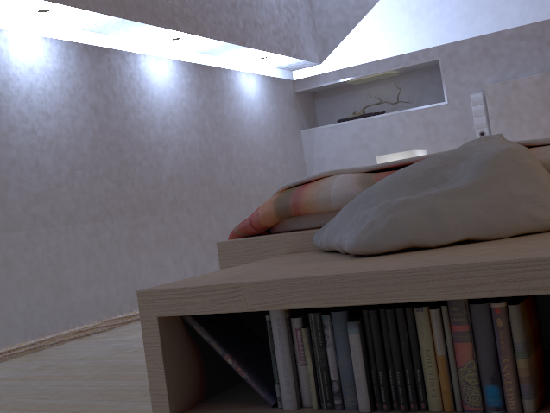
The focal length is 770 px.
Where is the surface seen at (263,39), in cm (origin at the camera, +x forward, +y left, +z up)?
(457, 7, 100)

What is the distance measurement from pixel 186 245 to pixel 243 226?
5.96ft

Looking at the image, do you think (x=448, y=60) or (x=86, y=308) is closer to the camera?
(x=86, y=308)

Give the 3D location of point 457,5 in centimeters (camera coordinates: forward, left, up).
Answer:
(482, -112, 124)

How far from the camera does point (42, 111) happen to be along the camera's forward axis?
3180 mm

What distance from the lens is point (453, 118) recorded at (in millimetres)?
4876

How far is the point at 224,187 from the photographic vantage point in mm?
4384

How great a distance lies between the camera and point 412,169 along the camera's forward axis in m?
1.78

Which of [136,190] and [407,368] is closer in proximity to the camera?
[407,368]

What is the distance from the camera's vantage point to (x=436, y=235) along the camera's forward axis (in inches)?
61.4

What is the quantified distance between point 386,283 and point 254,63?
3784mm

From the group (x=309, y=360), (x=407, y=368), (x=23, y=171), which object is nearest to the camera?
(x=407, y=368)

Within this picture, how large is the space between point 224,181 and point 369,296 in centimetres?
317

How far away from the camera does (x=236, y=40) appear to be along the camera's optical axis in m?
4.27

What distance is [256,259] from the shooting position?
210 centimetres

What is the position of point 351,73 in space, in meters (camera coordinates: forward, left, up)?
(5.17, -0.51, 0.89)

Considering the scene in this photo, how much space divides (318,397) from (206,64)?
10.6 ft

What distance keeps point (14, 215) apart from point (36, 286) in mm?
302

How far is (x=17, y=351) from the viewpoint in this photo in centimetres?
289

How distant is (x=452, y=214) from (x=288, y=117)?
12.2ft

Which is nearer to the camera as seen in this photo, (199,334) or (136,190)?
(199,334)

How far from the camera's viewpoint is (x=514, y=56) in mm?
4687

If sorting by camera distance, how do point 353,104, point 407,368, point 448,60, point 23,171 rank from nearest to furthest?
point 407,368
point 23,171
point 448,60
point 353,104
